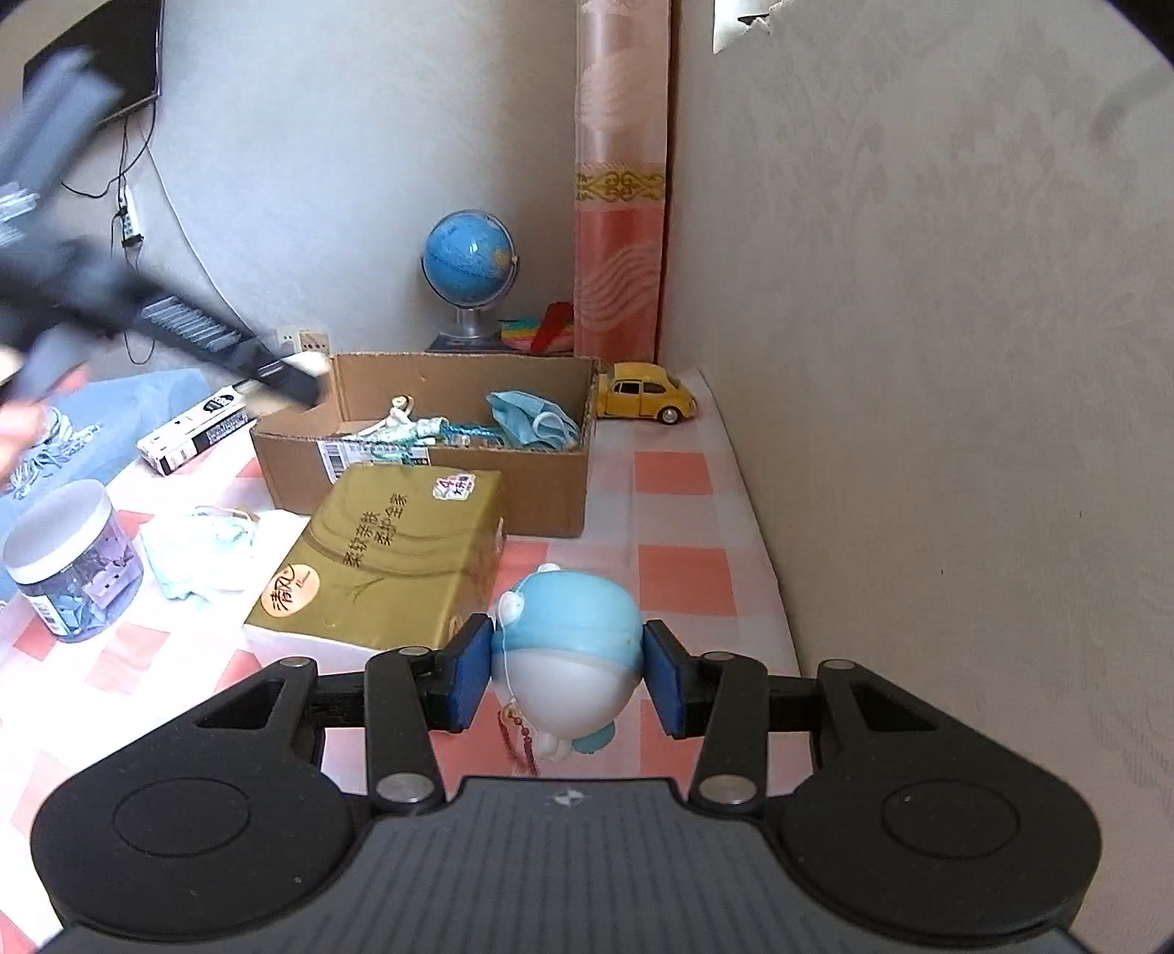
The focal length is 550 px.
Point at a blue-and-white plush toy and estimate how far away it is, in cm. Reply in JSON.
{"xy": [569, 646], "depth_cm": 12.2}
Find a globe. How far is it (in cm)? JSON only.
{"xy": [469, 271], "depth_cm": 104.3}
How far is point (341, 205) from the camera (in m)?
1.120
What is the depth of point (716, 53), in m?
0.422
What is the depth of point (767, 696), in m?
0.080
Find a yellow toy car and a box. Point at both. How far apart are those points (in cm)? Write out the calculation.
Yellow toy car: at (646, 400), depth ≈ 46.1 cm
Box: at (439, 477), depth ≈ 29.0 cm
Offset in the image plane ≈ 15.4 cm
Depth offset = 46.1 − 29.0 = 17.1 cm
Distance = √(offset in the image plane² + depth offset²) = √(15.4² + 17.1²) = 23.0 cm
